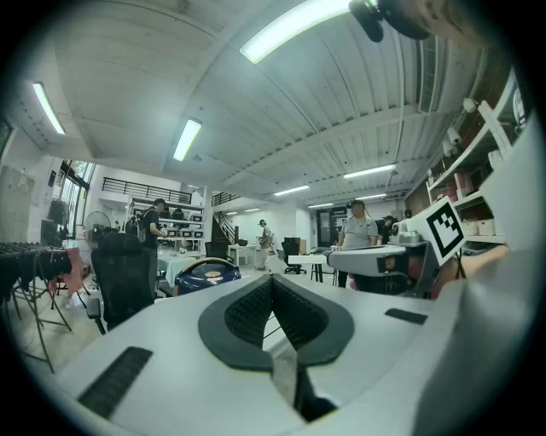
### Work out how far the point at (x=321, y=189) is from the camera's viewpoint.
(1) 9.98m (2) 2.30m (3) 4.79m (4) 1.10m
3

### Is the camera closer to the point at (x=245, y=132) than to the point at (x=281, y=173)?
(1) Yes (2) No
1

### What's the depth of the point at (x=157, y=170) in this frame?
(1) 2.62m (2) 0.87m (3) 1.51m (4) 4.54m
1

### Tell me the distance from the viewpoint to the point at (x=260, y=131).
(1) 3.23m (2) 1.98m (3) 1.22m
2

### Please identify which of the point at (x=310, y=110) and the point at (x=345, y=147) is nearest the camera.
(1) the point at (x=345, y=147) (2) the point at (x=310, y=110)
2

